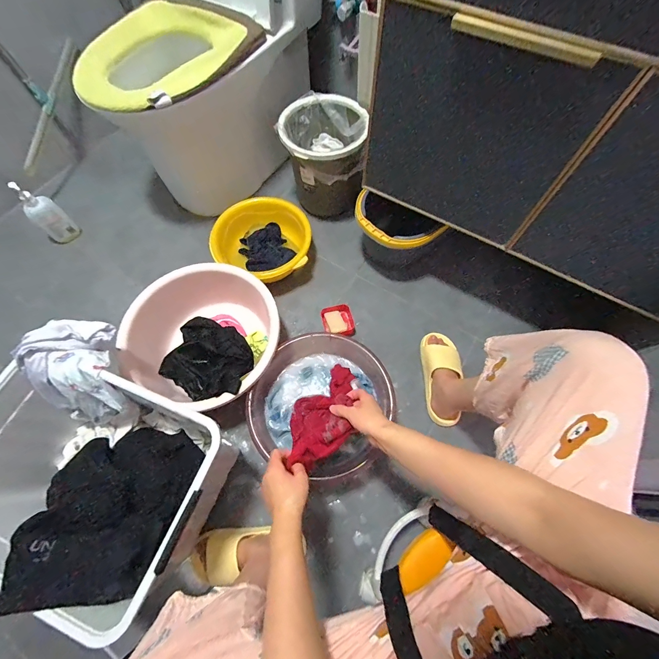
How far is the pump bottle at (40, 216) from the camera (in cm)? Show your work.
Opposite edges: (8, 182), (74, 239)
True span ~ 28.5 cm
Apparent span = sqrt((74 - 8)**2 + (239 - 182)**2) = 87 px
Focal length ~ 310 px
Distance = focal length * true span / apparent span = 310 * 28.5 / 87 = 101.6 cm
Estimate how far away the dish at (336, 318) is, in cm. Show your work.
Opposite edges: (321, 320), (354, 320)
True span ~ 9.8 cm
Apparent span = 354 - 321 = 33 px
Distance = focal length * true span / apparent span = 310 * 9.8 / 33 = 92.1 cm
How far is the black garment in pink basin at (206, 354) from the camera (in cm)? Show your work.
Opposite edges: (233, 327), (188, 396)
True span ~ 21.5 cm
Apparent span = sqrt((233 - 188)**2 + (396 - 327)**2) = 82 px
Distance = focal length * true span / apparent span = 310 * 21.5 / 82 = 81.3 cm
